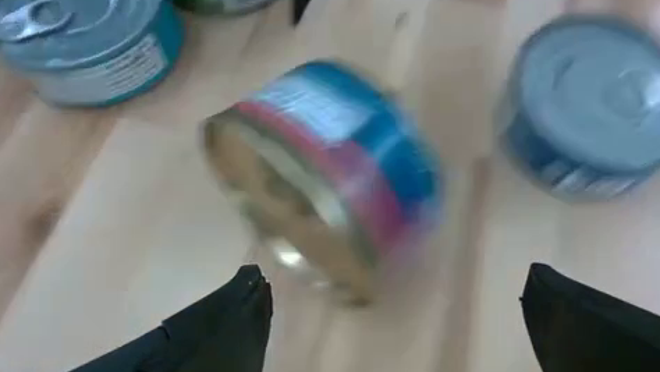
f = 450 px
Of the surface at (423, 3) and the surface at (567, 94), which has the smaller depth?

The surface at (567, 94).

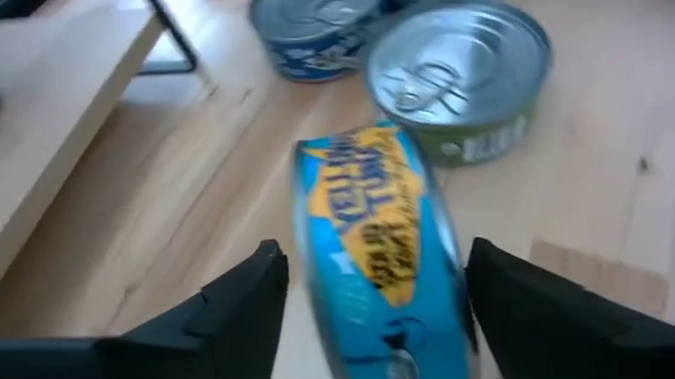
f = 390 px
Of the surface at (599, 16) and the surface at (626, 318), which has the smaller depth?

The surface at (626, 318).

